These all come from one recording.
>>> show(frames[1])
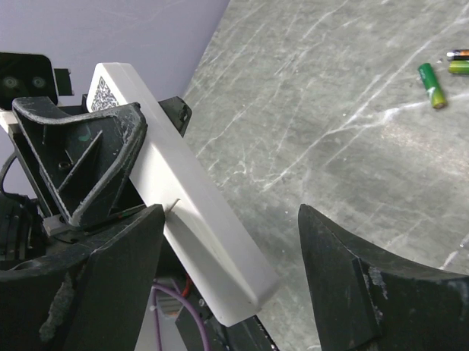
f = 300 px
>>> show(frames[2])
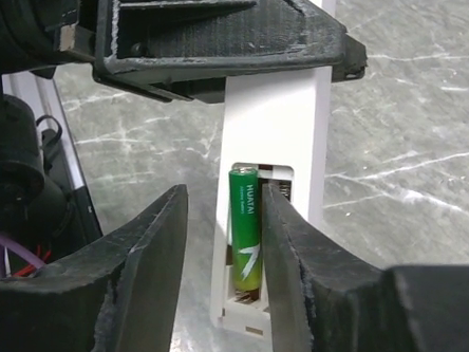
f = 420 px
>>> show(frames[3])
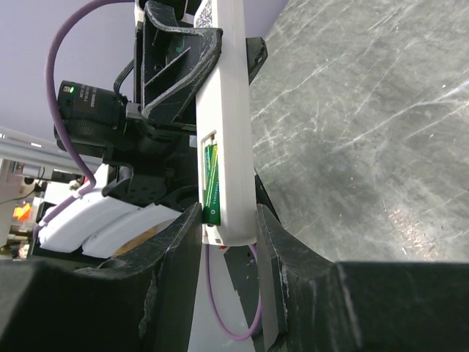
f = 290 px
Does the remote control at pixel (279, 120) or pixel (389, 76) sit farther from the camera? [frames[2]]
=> Pixel (389, 76).
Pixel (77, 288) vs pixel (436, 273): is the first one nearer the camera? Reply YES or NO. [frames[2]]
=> NO.
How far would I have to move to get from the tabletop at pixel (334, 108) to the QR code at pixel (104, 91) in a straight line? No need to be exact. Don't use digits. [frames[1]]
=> Two hundred fifty millimetres.
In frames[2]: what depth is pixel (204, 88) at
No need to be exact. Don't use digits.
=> One hundred seventy-three millimetres.
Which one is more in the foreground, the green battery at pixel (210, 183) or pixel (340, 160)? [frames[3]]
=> The green battery at pixel (210, 183).
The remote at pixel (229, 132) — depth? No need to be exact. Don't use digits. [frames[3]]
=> One hundred forty-four millimetres.
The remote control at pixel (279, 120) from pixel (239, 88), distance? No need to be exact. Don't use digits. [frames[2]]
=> Twenty millimetres.
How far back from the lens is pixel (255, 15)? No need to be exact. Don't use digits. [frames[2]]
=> One hundred thirty-eight millimetres.
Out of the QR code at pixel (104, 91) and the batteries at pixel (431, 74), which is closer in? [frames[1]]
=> The QR code.
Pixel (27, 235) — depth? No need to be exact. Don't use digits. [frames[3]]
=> Two thousand two hundred twenty-nine millimetres.
